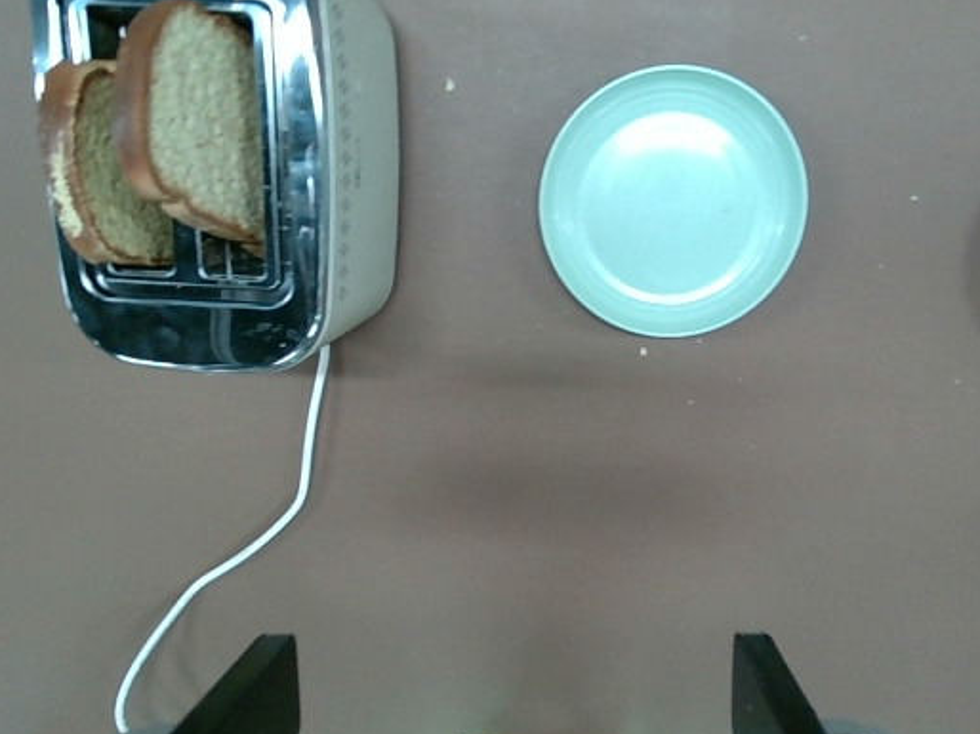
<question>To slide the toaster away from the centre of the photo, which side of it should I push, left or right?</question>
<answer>Right</answer>
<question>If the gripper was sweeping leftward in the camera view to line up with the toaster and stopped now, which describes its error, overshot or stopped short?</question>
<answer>Stopped short</answer>
